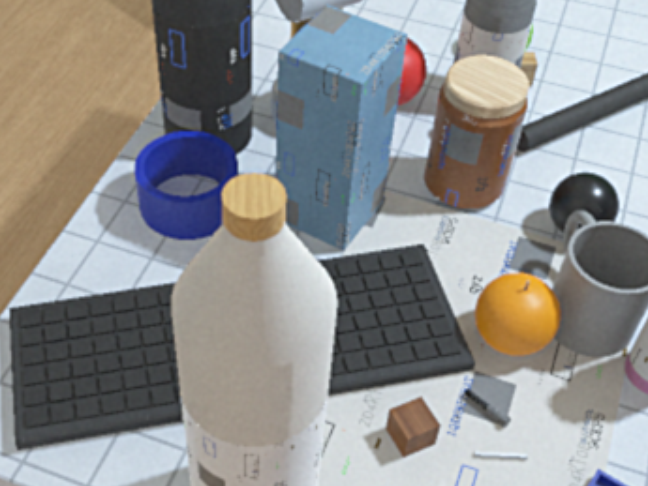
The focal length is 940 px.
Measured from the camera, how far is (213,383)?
48.7cm

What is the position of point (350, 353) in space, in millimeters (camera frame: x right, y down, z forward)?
(20, 88, 741)

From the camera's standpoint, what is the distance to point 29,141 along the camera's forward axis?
1.841 meters

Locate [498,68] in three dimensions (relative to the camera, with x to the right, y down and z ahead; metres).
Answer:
(0.149, -0.149, 0.821)

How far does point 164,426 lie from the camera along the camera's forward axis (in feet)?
2.322

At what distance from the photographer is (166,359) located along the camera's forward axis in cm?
72.7

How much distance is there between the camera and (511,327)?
73.0 cm

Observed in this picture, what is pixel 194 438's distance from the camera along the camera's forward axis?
550 millimetres

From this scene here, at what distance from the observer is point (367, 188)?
2.685 feet

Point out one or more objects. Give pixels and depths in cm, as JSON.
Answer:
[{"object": "box", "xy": [337, 122], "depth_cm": 73.7}, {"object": "ball", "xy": [583, 197], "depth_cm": 82.0}, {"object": "jar", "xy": [476, 132], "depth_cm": 80.5}]

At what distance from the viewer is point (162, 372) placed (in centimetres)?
71.9
